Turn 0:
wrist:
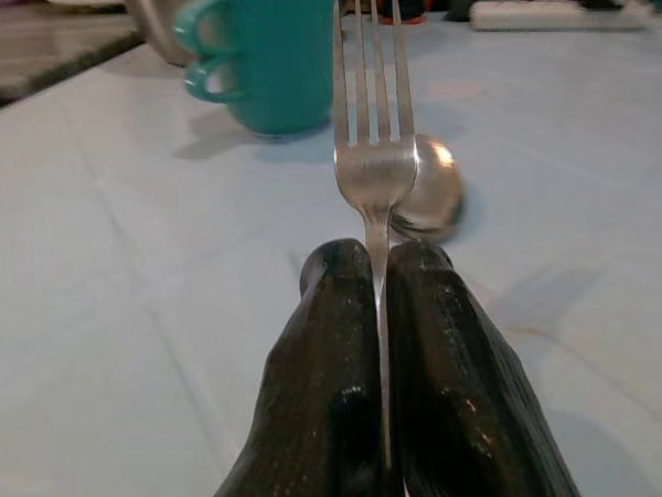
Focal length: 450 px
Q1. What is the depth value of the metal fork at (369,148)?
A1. 12.6 cm

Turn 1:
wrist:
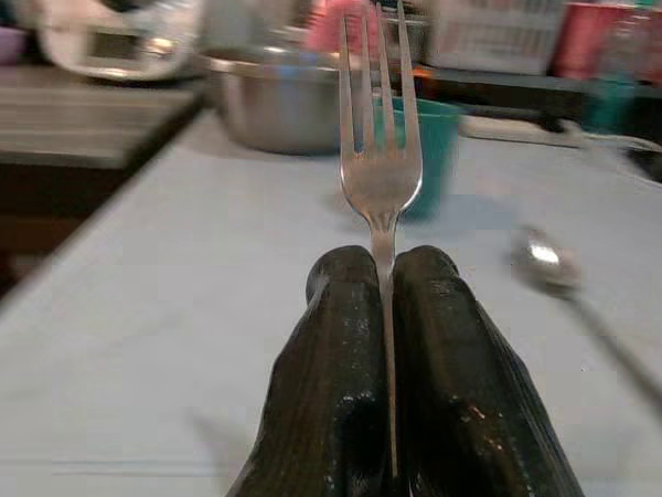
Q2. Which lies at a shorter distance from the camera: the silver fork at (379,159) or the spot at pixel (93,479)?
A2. the silver fork at (379,159)

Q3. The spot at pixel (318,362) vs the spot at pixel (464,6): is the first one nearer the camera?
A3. yes

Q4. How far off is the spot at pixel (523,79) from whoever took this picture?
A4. 81.9 cm

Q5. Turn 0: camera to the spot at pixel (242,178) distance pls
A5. 25.0 cm

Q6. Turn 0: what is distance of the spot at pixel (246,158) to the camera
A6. 27.1 cm

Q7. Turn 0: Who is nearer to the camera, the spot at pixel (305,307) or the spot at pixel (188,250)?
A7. the spot at pixel (305,307)

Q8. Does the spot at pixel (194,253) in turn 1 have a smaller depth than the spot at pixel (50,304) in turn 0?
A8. no

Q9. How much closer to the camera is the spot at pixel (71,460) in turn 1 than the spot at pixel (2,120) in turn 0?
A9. 20.8 cm

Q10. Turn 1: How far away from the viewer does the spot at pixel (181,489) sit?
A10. 16.2 cm

